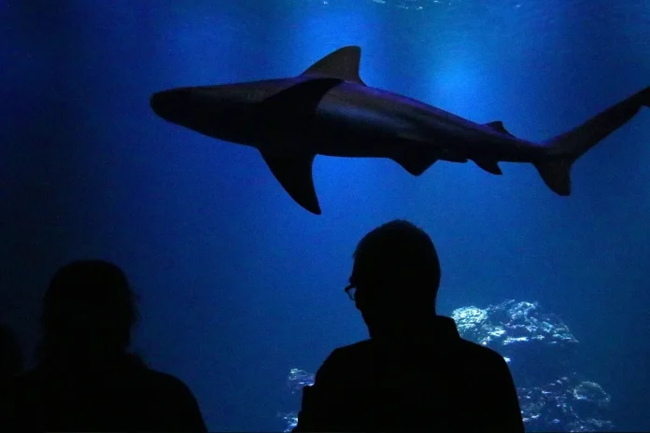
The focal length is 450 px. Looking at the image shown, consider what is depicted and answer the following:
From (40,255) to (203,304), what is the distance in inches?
705

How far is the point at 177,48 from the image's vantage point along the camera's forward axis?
2330cm

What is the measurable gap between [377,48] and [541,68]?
12445mm

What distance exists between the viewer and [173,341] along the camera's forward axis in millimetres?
31406

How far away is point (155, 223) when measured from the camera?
3556 cm

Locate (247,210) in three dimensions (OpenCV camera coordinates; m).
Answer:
(-9.83, -0.77, 57.12)

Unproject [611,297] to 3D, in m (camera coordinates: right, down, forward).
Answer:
(23.47, 6.62, 36.72)

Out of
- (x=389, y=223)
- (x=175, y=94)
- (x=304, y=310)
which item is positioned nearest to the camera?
(x=389, y=223)

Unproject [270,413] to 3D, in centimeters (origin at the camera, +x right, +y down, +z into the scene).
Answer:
(-334, 1209, 2742)

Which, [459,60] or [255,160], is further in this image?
[255,160]

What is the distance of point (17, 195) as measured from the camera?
1869cm

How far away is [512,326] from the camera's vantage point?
1820 centimetres

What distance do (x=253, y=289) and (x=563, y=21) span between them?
132ft

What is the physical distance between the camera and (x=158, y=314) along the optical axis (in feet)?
105

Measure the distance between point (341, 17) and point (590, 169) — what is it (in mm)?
28194

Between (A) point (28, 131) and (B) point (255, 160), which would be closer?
(A) point (28, 131)

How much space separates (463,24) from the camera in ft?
69.6

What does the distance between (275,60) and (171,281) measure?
64.9ft

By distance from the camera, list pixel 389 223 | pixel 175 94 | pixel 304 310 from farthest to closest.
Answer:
pixel 304 310, pixel 175 94, pixel 389 223

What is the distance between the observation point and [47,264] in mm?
18812

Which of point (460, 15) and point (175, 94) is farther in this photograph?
point (460, 15)

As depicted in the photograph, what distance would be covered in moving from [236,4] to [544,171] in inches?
685

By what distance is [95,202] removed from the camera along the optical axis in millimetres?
24938
